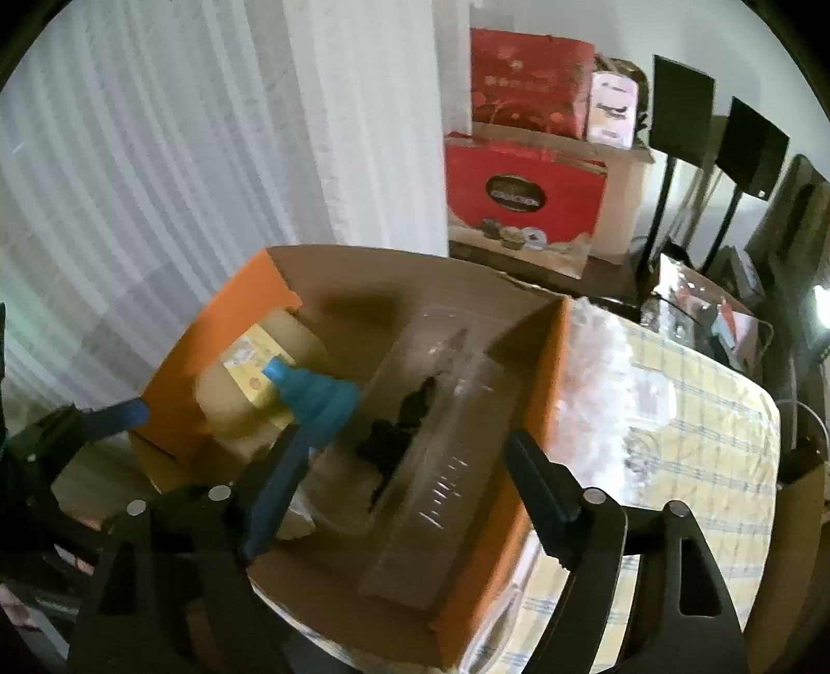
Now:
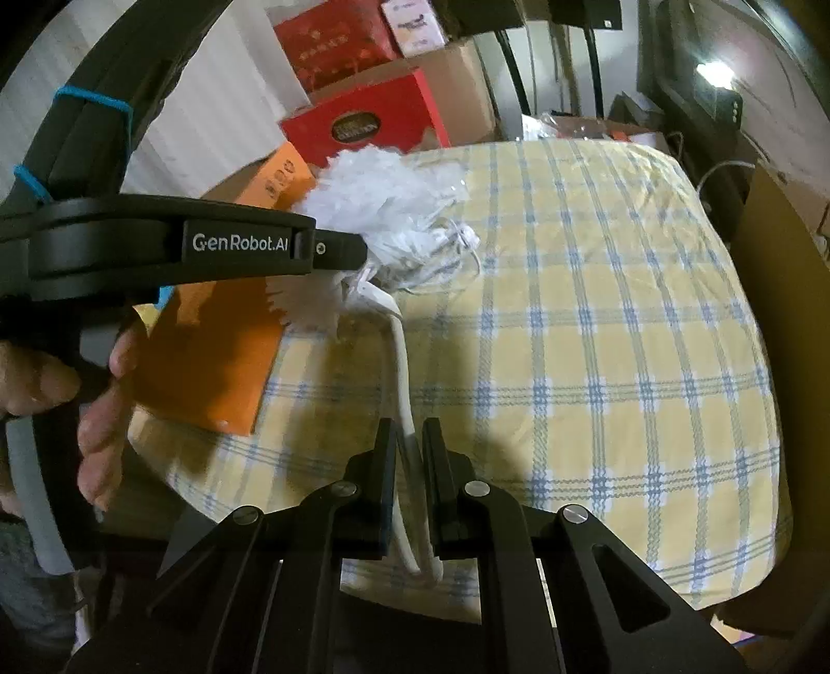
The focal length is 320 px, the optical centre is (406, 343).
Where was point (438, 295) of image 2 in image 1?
hidden
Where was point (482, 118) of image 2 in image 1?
[626, 238]
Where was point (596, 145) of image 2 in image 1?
[744, 387]
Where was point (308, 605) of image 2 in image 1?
on the gripper
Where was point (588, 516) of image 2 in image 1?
on the gripper
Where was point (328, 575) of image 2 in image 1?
on the gripper
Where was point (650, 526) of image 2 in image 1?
out of view
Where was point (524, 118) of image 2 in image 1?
[663, 259]
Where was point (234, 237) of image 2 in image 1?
moved
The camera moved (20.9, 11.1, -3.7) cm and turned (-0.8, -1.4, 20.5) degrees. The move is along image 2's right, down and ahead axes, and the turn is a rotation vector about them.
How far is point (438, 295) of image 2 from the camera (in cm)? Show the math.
Same point in image 1: hidden, so can't triangulate
Depth ≈ 20.6 cm
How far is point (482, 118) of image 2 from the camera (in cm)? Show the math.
Same point in image 1: (626, 238)
Lens distortion: too large to triangulate
Depth ≈ 56.6 cm
